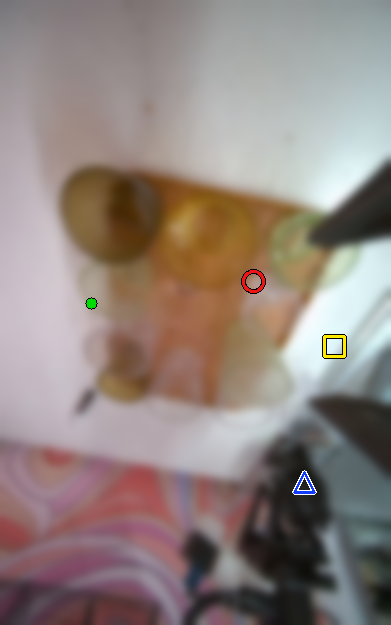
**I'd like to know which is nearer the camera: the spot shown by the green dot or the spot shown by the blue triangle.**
spot shown by the green dot

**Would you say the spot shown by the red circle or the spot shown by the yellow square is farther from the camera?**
spot shown by the yellow square

